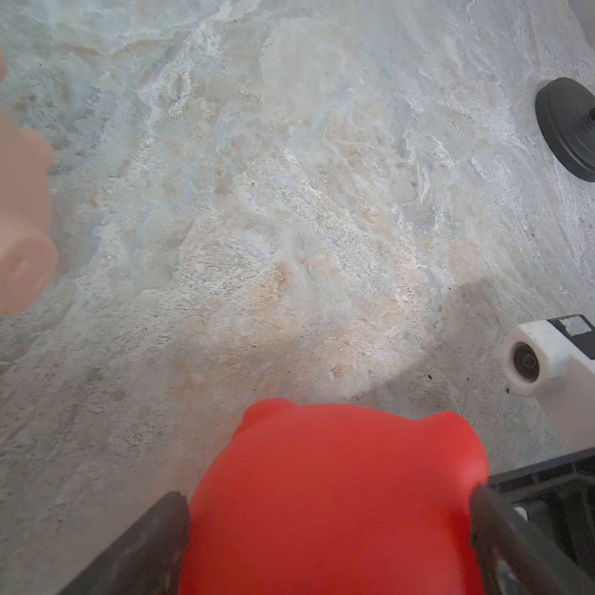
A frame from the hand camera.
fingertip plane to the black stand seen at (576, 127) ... 33.2 centimetres
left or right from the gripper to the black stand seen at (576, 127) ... Right
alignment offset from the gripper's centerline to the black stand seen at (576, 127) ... Right 26.0 centimetres, up 9.1 centimetres
